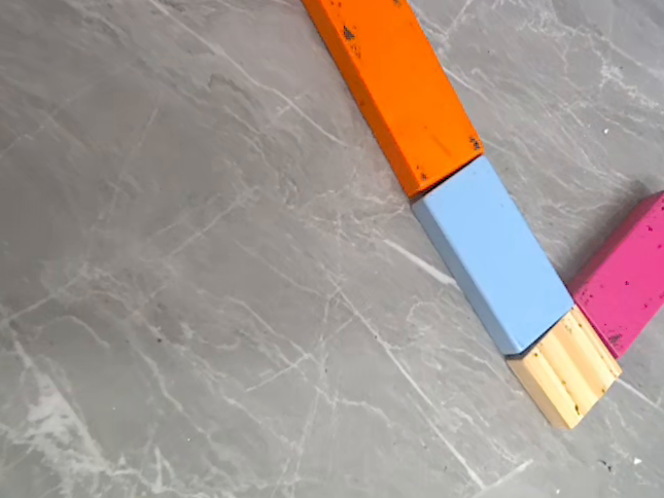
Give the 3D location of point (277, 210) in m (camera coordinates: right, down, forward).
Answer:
(-0.016, -0.011, 0.234)

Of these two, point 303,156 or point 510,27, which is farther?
point 510,27

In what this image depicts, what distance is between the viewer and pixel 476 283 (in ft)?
0.75

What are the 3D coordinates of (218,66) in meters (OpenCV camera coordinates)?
(-0.034, -0.055, 0.237)

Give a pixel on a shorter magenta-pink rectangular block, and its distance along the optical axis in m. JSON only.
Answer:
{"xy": [636, 270], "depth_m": 0.242}

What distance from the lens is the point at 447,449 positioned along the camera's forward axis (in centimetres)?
23.2

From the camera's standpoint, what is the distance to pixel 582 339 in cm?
23.4

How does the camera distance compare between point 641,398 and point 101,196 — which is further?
point 641,398

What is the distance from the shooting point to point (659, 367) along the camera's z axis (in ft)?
0.83

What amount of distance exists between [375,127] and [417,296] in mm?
56

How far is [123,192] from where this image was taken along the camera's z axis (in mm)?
225

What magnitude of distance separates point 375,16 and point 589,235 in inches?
4.34

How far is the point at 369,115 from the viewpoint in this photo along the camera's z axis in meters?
0.24

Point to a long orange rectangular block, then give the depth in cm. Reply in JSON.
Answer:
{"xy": [380, 47], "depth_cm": 23.4}

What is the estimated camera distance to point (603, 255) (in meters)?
0.24

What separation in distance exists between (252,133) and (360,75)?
4.0cm

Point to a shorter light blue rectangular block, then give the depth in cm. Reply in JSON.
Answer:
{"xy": [492, 255], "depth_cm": 23.1}

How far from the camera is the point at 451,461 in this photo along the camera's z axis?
9.14 inches

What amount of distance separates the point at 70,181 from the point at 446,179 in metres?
0.12
